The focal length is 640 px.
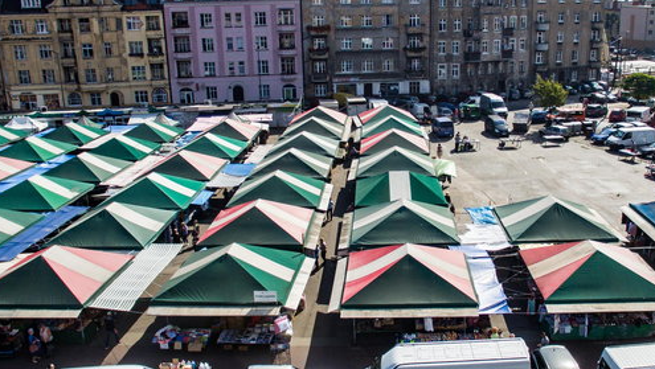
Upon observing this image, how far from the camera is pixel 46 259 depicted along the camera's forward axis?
22.2 meters

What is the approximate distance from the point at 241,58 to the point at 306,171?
35380 mm

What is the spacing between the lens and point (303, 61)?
66878 mm

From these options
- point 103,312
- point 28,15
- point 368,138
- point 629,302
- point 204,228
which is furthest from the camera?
point 28,15

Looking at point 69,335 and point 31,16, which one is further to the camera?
point 31,16

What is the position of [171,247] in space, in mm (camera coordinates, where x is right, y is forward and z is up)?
(-5897, 25067, -2427)

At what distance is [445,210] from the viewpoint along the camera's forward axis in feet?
88.8

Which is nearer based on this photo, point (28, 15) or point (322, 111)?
point (322, 111)

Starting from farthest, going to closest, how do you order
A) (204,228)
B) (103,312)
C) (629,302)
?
(204,228), (103,312), (629,302)

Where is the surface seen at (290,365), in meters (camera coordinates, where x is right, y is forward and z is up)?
(-1.03, 18.56, -5.23)

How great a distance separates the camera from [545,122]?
56.6 meters

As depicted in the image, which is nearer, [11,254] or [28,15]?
[11,254]

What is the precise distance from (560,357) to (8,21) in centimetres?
6299

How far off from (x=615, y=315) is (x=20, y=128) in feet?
153

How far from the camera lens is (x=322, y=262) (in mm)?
27158

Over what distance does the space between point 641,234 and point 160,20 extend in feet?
169

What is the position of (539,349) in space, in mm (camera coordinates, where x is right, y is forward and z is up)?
(6180, 17992, -4828)

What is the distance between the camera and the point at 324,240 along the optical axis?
1186 inches

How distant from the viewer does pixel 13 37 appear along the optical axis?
64.3 meters

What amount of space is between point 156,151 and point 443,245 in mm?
24476

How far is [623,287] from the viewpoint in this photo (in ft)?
64.8

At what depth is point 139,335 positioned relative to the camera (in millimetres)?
22296

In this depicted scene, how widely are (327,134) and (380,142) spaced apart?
214 inches
